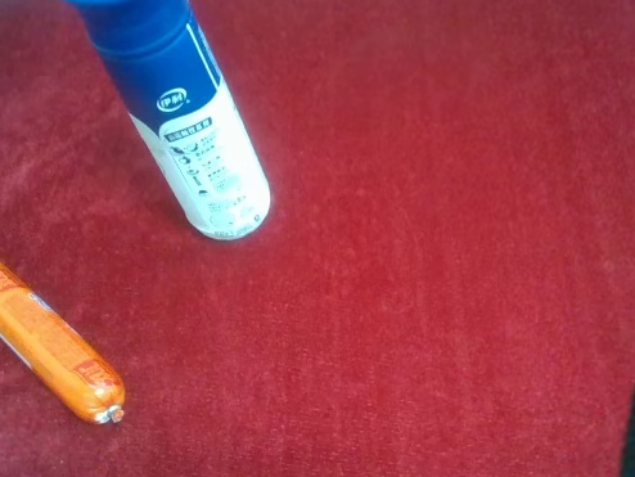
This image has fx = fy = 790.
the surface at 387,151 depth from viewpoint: 19 in
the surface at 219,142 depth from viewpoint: 16 in
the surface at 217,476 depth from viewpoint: 15 in
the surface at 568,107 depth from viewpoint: 19 in
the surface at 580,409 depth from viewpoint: 15 in
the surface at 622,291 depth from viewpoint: 16 in
